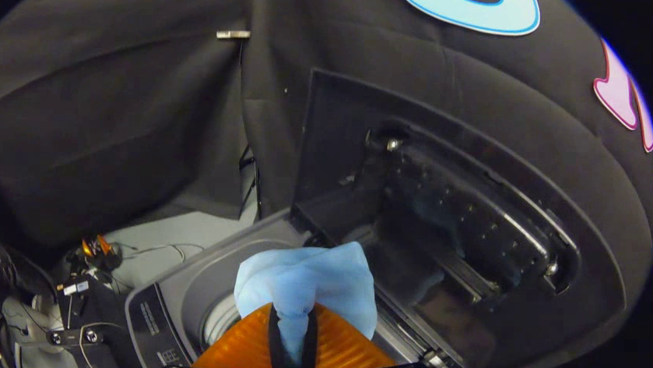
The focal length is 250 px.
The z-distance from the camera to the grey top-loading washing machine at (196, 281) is 21.4cm.
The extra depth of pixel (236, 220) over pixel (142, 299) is 67.9cm.
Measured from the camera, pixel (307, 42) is 63.1cm away.
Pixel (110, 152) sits 60.2cm from the camera.
